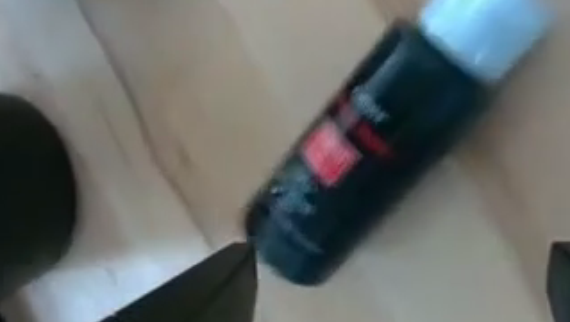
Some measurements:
* **d_depth(point 92,56, the black paint bottle at 374,149):** 8.8 cm
* **point 49,111 depth estimate:** 24.8 cm
* **point 331,152 camera distance:** 14.7 cm
* **point 563,151 depth value:** 14.8 cm
* **point 492,224 depth estimate:** 16.1 cm
* **point 349,106 range from camera:** 14.5 cm
